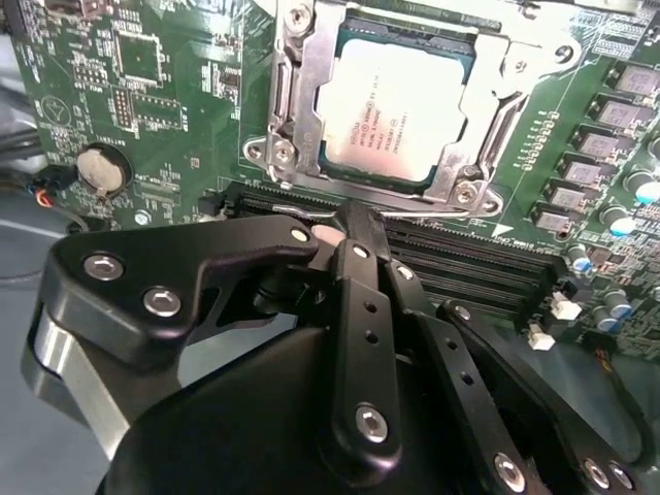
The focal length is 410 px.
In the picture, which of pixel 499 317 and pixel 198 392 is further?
pixel 499 317

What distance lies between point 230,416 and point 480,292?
148mm

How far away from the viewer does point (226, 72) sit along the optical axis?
0.146 metres

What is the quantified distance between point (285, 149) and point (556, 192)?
0.100 metres

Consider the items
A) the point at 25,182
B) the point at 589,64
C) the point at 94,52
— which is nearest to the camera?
the point at 589,64

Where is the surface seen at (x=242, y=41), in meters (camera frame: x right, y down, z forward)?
(-0.029, -0.070, 0.138)

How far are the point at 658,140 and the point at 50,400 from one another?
18.4 centimetres

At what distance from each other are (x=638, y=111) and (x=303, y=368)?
134 millimetres

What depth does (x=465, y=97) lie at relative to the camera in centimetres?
13.1

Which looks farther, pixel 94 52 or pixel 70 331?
pixel 94 52

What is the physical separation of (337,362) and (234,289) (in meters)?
0.041

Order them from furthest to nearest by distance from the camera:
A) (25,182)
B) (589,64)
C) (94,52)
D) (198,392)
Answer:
1. (25,182)
2. (94,52)
3. (589,64)
4. (198,392)

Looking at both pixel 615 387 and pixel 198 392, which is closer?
pixel 198 392

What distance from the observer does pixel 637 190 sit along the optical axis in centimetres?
13.8

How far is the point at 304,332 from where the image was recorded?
87 millimetres

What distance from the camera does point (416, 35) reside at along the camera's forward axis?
123mm

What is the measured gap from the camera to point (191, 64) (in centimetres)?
14.6

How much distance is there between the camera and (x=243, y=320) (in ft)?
0.344

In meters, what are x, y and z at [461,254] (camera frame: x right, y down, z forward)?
(0.057, 0.004, 0.174)

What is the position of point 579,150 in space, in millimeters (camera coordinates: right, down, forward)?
(84, -32, 135)

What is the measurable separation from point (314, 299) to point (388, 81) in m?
0.074

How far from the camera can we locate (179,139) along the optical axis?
0.165 m

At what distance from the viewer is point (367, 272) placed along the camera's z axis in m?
0.112
